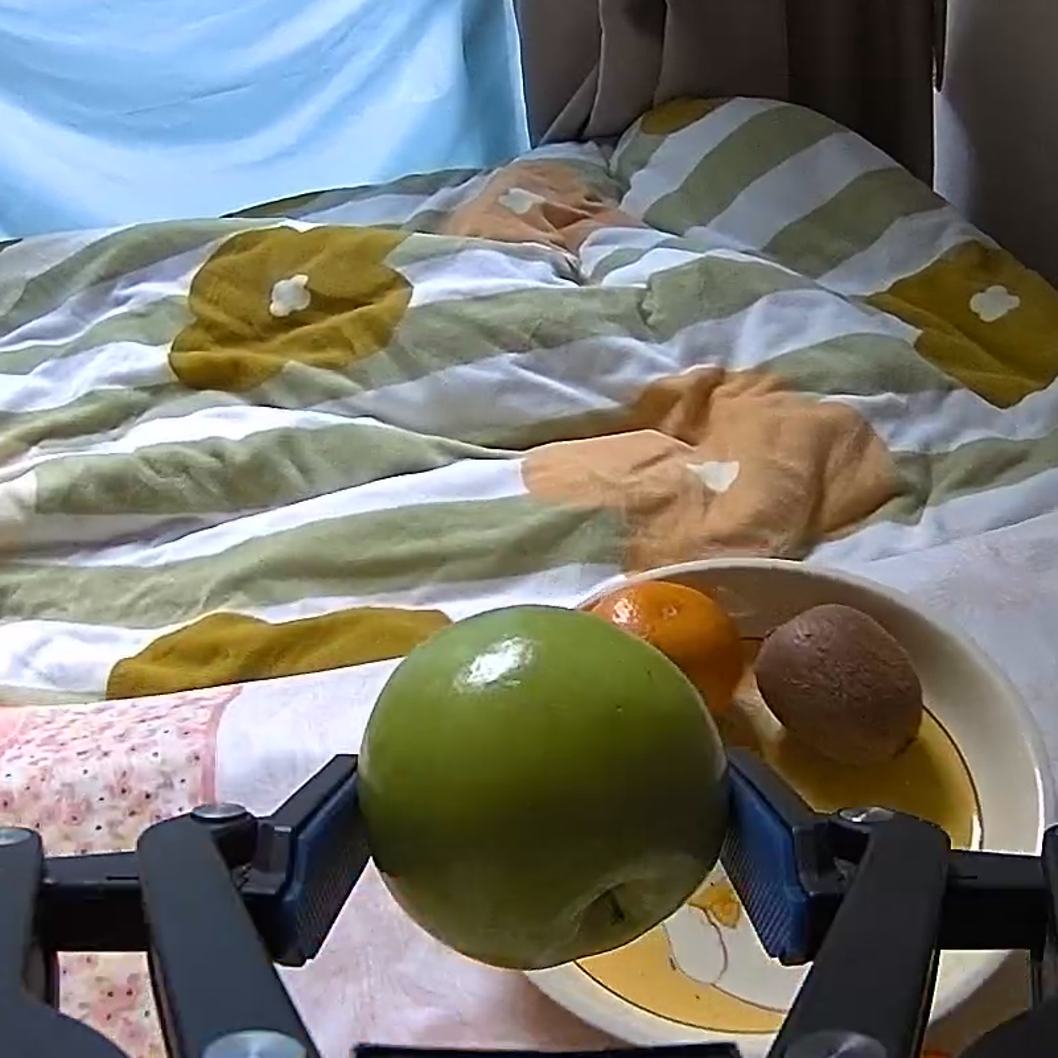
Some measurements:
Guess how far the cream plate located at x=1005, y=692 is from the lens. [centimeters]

about 32.2 cm

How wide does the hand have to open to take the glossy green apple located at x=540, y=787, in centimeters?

about 4.8 cm

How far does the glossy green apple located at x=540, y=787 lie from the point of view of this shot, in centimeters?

about 11.6 cm

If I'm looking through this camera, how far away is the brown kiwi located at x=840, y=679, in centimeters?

about 32.2 cm

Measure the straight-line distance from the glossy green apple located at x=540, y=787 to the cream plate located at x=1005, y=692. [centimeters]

about 26.4 cm

